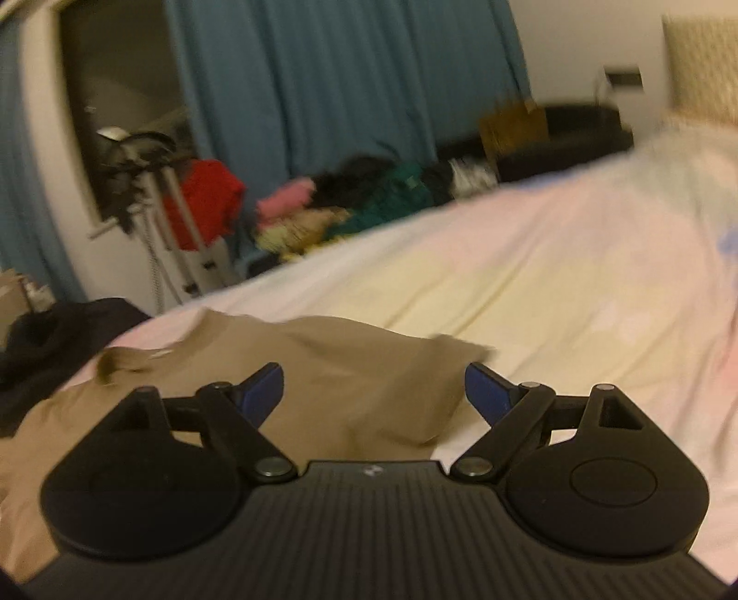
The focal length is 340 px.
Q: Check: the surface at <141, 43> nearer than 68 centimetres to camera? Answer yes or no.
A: no
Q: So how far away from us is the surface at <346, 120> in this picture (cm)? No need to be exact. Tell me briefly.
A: I'd say 134 centimetres.
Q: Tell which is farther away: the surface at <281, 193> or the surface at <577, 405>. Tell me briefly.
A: The farther one is the surface at <281, 193>.
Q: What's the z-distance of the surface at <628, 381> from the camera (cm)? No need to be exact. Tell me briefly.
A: 20 centimetres, roughly.
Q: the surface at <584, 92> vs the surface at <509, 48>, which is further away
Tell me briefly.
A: The surface at <509, 48> is further.
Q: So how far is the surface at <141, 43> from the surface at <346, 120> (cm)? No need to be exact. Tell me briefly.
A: About 127 centimetres, straight-line.
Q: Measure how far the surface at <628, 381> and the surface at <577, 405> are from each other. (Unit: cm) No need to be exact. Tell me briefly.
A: Straight line: 19 centimetres.
